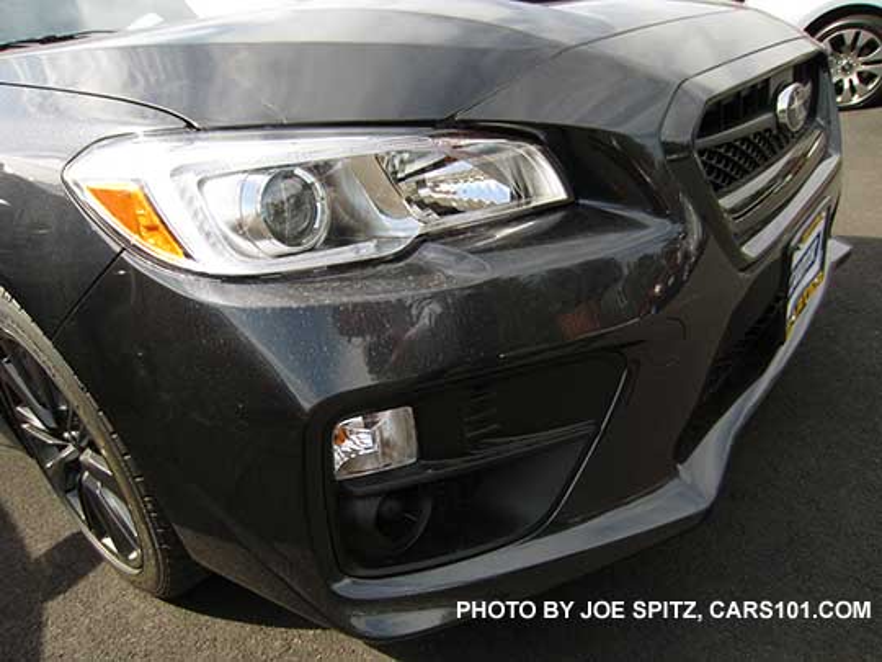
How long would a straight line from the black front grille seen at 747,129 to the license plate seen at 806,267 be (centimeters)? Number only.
27.2
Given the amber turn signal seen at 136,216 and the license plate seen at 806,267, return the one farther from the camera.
license plate
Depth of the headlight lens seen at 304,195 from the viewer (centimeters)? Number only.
127.0
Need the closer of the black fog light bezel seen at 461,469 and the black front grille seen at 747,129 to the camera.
black fog light bezel
